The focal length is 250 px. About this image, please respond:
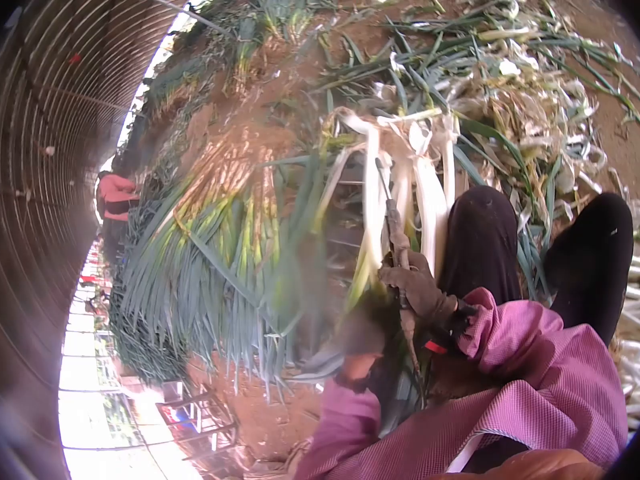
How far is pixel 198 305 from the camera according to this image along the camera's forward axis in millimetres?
784

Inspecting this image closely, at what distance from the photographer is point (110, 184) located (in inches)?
77.08

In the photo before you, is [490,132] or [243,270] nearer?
[490,132]

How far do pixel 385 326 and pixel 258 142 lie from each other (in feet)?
2.520

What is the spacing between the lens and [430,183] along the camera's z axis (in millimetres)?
442

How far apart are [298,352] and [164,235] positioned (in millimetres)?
636

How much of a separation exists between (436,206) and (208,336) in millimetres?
862

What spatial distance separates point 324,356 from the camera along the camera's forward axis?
540 millimetres

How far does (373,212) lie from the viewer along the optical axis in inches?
18.29

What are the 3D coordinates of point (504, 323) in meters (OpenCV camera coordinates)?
(0.261, 0.119, 0.260)

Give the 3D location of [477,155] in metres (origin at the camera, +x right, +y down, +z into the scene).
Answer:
(0.414, -0.217, 0.520)

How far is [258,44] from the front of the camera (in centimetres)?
149.1

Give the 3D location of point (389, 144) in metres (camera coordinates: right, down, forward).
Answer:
(0.160, -0.220, 0.520)

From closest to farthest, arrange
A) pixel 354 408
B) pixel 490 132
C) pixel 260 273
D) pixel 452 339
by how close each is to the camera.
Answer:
pixel 452 339 → pixel 354 408 → pixel 490 132 → pixel 260 273

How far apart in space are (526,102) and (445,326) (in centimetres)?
62.8

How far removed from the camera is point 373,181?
46.8cm

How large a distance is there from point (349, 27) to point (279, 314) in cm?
164.5

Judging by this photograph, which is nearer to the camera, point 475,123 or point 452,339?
point 452,339

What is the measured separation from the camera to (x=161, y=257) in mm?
769

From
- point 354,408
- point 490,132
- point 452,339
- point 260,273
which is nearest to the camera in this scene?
point 452,339

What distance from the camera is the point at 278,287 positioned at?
68.2 cm

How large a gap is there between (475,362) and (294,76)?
1.704 m

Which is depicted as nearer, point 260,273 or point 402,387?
point 402,387
